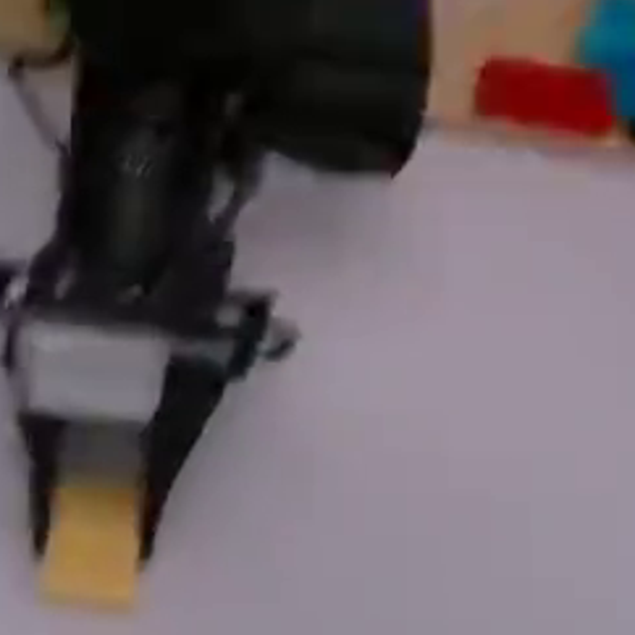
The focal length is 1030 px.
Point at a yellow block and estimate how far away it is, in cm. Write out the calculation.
Pixel: (87, 568)
Edge pixels: (86, 603), (98, 480)
Apparent size = √((98 - 86)² + (603 - 480)²) = 124 px
True size ≈ 4.2 cm
Distance from the camera = focal length × true size / apparent size = 1030 × 4.2 / 124 = 34.9 cm
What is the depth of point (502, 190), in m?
0.505
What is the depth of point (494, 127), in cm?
51.4
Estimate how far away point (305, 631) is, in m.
0.374
